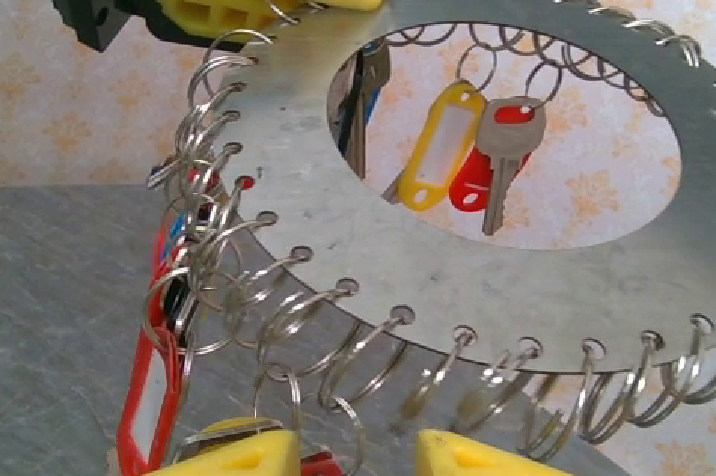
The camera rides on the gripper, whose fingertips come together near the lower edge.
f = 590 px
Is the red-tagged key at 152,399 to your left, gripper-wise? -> Yes
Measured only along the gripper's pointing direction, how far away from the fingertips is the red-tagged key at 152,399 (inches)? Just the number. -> 1.5
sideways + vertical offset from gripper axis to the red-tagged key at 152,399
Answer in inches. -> left 1.9, down 0.9
